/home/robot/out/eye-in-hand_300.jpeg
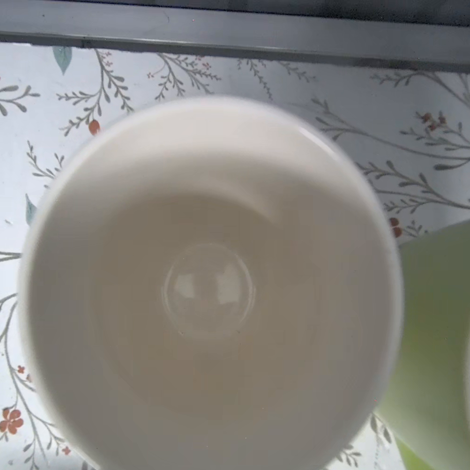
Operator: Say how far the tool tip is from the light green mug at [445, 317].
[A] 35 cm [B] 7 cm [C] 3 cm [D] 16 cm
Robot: B
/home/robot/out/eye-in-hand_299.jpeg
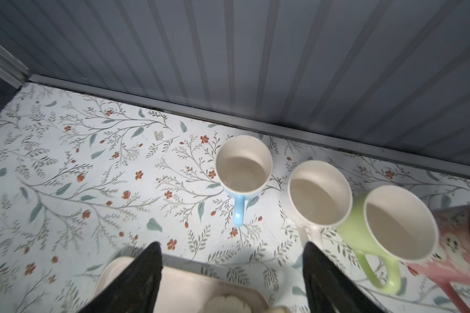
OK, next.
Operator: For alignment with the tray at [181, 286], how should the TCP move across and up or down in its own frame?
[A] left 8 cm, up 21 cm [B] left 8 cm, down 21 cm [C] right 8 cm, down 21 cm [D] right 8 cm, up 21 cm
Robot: B
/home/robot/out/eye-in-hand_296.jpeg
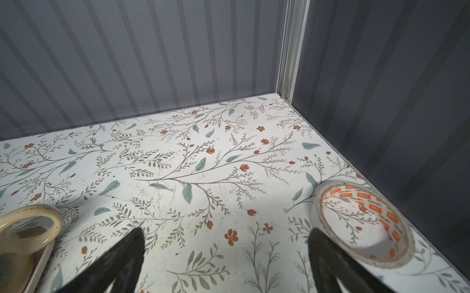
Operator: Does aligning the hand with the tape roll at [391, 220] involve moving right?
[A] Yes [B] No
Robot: A
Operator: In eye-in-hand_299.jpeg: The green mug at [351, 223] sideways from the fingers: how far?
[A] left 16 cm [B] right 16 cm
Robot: B
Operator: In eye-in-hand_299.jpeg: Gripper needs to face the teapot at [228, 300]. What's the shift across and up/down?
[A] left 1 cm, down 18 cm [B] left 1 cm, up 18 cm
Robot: A
